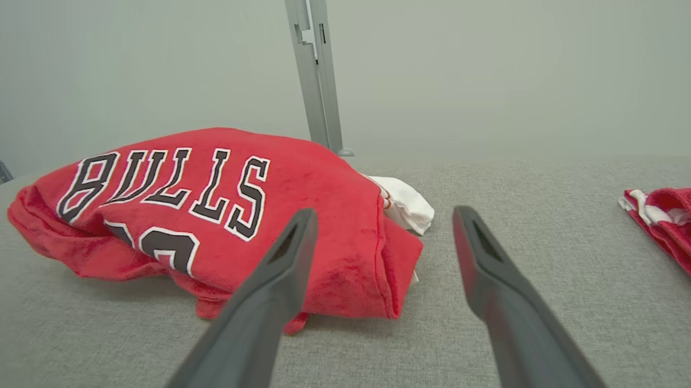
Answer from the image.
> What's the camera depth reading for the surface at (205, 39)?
Approximately 28.3 in
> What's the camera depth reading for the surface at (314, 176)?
Approximately 9.8 in
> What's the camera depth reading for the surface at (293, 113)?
Approximately 30.1 in
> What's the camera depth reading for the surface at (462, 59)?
Approximately 24.9 in
